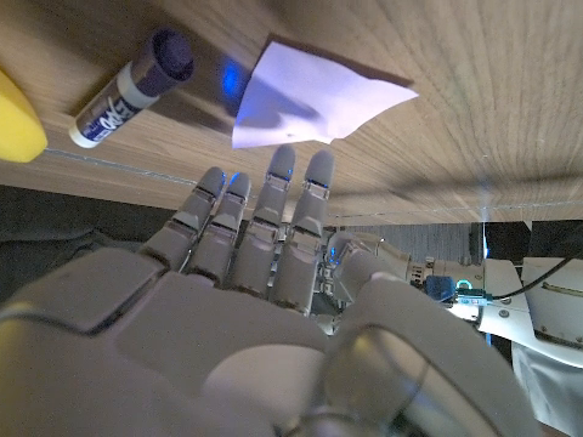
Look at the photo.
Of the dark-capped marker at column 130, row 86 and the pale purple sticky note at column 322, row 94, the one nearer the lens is the dark-capped marker.
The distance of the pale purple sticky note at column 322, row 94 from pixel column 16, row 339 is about 147 millimeters.
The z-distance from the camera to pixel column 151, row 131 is 192 millimeters.
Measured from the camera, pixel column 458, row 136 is 202 millimeters away.
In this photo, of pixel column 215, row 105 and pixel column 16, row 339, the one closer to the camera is pixel column 16, row 339.
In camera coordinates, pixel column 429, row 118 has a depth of 175 millimeters.
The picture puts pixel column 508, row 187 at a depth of 344 millimeters.
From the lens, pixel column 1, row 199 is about 371 millimeters away.
